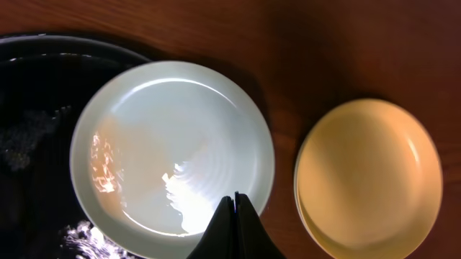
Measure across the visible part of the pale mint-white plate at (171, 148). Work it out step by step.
Physical size ≈ 19.2 cm
Opposite edges: (82, 207), (255, 106)
Size in the image = √((255 - 82)² + (207 - 106)²) = 200 px
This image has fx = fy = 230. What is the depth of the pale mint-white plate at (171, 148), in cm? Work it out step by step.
Depth = focal length × physical size / size in the image = 230 × 19.2 / 200 = 22.1 cm
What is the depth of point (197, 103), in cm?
24.0
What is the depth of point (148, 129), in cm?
24.0
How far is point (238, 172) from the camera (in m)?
0.248
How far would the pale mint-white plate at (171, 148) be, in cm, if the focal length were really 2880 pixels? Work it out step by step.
Depth = focal length × physical size / size in the image = 2880 × 19.2 / 200 = 276.5 cm
